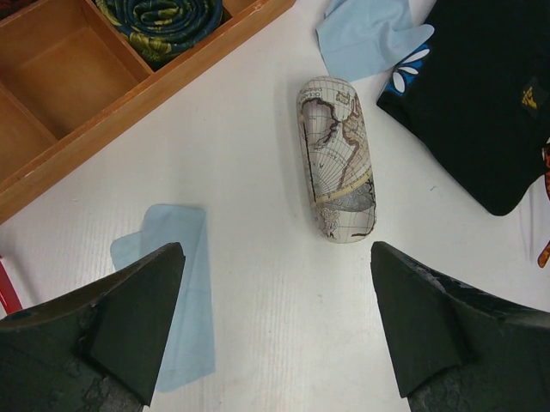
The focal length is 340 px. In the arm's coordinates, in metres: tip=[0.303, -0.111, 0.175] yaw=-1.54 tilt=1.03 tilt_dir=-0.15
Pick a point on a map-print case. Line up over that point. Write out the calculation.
Map-print case: pixel (337, 158)
Spot straight below the gripper: (224, 248)
Error right in the image ≈ 0.092 m
Error up in the image ≈ 0.078 m
Image right, in the arm's axes = (cos(yaw), sin(yaw)) = (cos(-1.54), sin(-1.54)) = (0.031, -1.000)
Image up, in the arm's axes = (-sin(yaw), cos(yaw)) = (1.000, 0.031)
Move = error right × image right + error up × image up = 0.092 × (0.031, -1.000) + 0.078 × (1.000, 0.031) = (0.081, -0.090) m
Goal = tip + move = (0.303, -0.111) + (0.081, -0.090) = (0.384, -0.201) m
Distance to move = √(0.081² + (-0.090)²) = 0.121 m
Lined up already (within 0.02 m)? 0.121 ≥ 0.02, so no
